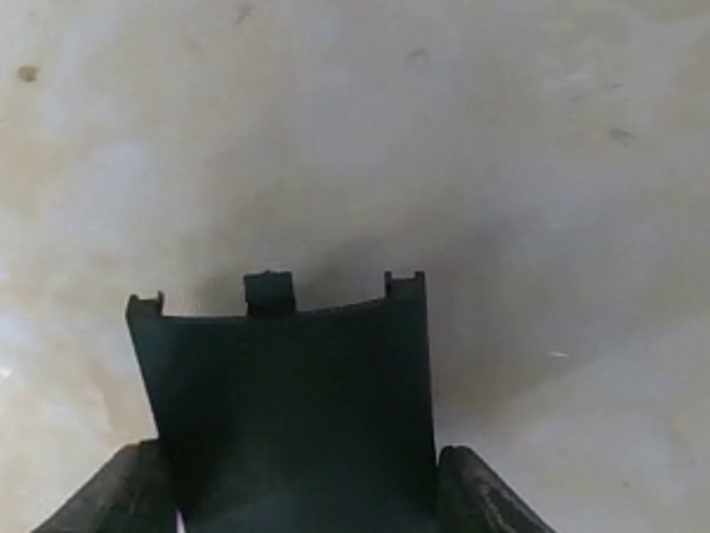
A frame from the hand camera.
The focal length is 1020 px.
Query: Measure the point at (x=572, y=255) to the point at (x=409, y=175), straight line. Use inches. Format: JSON
Result: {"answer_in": 1.0}
Query: Let me know how far beyond the point at (x=409, y=175) the point at (x=543, y=437) sits along the viewing direction. Use inches. Format: JSON
Result: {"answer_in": 0.9}
Query: What's the camera's distance to the point at (x=623, y=503), in inches? Format: JSON
Result: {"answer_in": 6.6}
Query: How far from the point at (x=543, y=437) is the point at (x=67, y=387), in inches? Format: JSON
Result: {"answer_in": 2.9}
Query: In this picture, how far from the camera is the point at (x=633, y=180), in inches? Format: JSON
Result: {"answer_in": 5.4}
